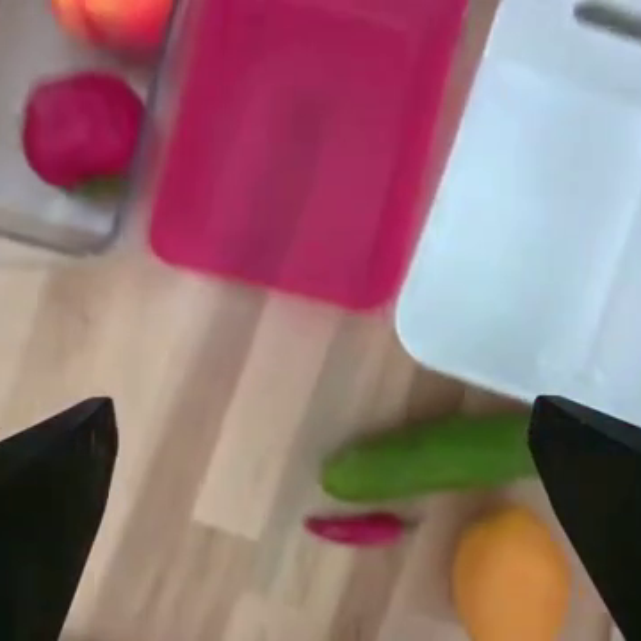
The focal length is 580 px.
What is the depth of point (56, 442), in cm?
8.5
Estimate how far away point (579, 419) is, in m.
0.093
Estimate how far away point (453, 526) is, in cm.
34.3
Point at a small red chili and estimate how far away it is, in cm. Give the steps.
Position in the image: (355, 527)
Edges: (311, 533), (407, 527)
Apparent size = √((407 − 311)² + (533 − 527)²) = 96 px
Real size ≈ 5.6 cm
Depth = focal length × real size / apparent size = 580 × 5.6 / 96 = 33.8 cm
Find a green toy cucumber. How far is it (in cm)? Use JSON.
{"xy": [430, 456], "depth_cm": 30.7}
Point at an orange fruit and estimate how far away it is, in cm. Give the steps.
Position in the image: (513, 574)
Edges: (451, 572), (570, 572)
Apparent size = 570 − 451 = 119 px
Real size ≈ 6.1 cm
Depth = focal length × real size / apparent size = 580 × 6.1 / 119 = 29.7 cm
